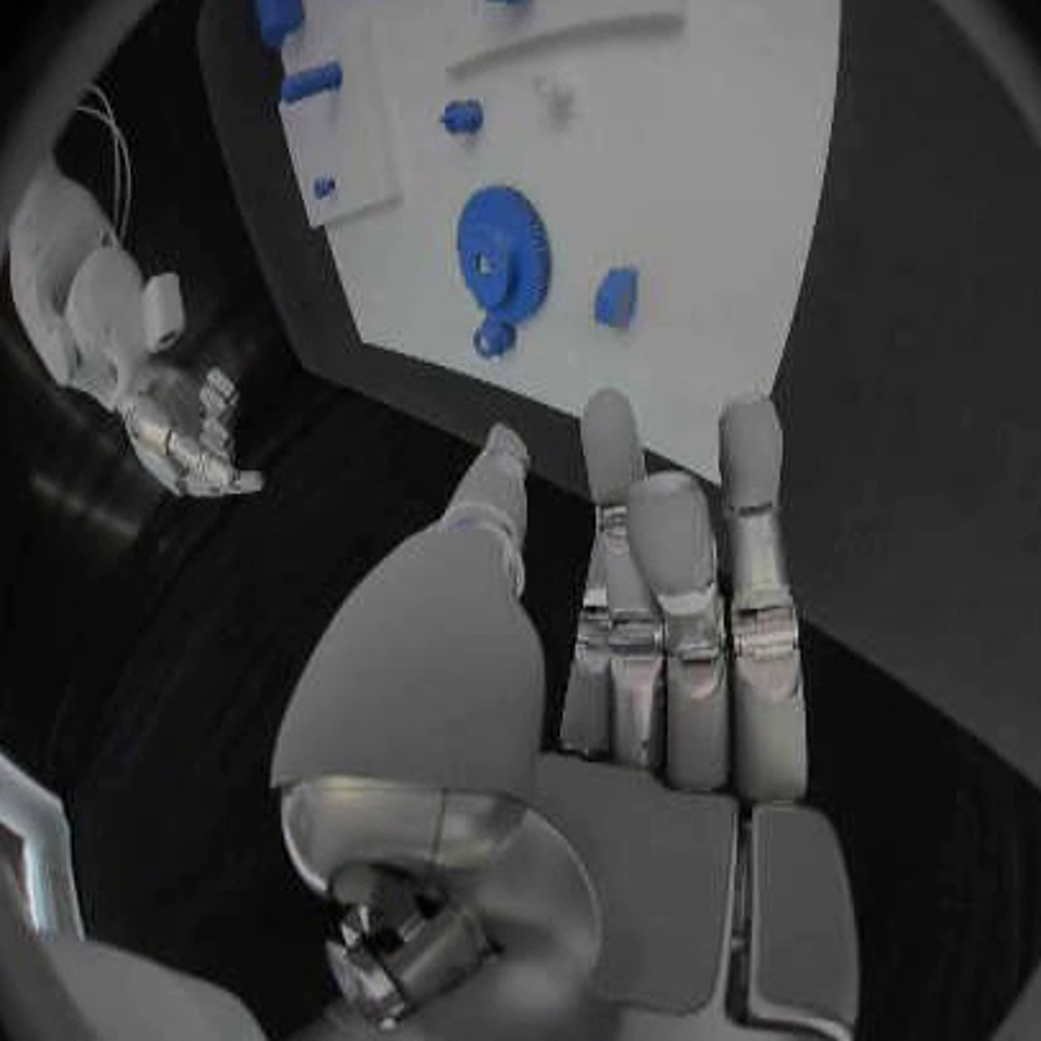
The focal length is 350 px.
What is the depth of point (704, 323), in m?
0.132
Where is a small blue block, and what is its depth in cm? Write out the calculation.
Position in the image: (617, 297)
Endpoints: (616, 269), (616, 328)
Size in the image = 328 - 269 = 59 px
Actual size ≈ 2.2 cm
Depth = focal length · actual size / size in the image = 350 · 2.2 / 59 = 13.1 cm
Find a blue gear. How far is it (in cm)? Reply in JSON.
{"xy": [502, 249], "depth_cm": 14.4}
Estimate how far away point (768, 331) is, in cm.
11.8
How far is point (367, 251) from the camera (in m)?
0.223
